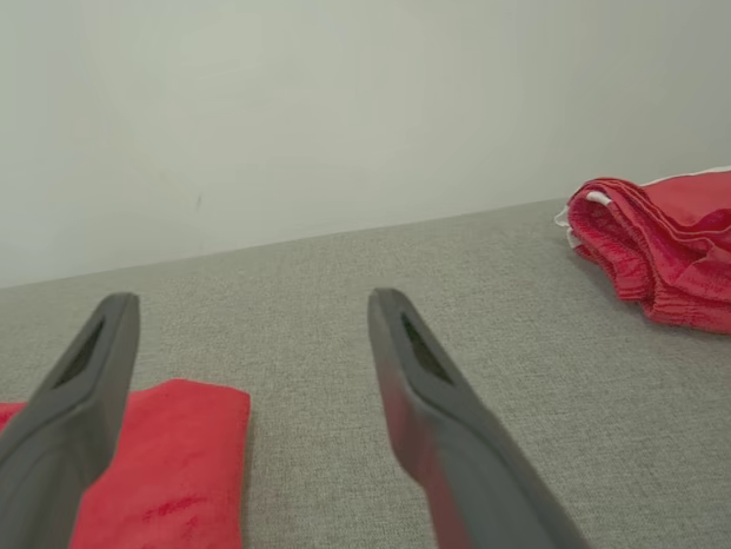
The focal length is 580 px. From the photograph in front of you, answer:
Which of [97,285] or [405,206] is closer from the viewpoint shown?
[97,285]

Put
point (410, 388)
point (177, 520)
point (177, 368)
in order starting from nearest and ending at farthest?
point (410, 388), point (177, 520), point (177, 368)

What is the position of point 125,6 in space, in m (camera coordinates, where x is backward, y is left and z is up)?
(-0.522, 0.231, 0.261)

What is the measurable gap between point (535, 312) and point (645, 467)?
0.11 metres

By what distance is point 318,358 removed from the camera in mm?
324

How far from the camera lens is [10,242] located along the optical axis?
0.63 m

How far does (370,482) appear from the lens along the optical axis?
0.829 feet

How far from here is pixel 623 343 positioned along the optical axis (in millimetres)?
318

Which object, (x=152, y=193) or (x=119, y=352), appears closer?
(x=119, y=352)

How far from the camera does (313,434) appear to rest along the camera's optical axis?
0.28m

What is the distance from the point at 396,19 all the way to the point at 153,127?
269 millimetres

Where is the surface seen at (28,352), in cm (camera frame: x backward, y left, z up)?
(-34.5, 21.4, -5.1)

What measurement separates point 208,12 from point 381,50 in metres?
0.17

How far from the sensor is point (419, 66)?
0.58 meters

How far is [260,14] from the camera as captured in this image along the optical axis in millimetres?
540

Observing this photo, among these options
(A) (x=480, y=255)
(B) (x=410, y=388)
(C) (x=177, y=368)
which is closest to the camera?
(B) (x=410, y=388)

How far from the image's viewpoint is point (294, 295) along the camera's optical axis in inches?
15.29

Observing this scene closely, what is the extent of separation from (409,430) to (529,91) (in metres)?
0.57

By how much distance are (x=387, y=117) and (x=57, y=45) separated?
0.34 m

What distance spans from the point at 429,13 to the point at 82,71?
0.35 meters

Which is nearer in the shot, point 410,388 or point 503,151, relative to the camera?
point 410,388

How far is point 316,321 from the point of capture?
0.35 meters

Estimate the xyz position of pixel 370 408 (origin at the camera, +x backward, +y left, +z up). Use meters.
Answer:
(-0.290, -0.001, -0.065)
